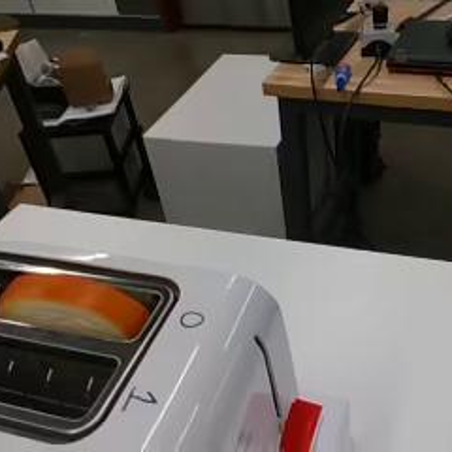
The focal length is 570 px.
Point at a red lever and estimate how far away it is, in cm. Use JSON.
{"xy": [300, 424], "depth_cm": 37.6}
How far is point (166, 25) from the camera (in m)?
3.888
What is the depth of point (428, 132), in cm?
262.6
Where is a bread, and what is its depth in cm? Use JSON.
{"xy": [70, 306], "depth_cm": 32.9}
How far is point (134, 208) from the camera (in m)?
2.281
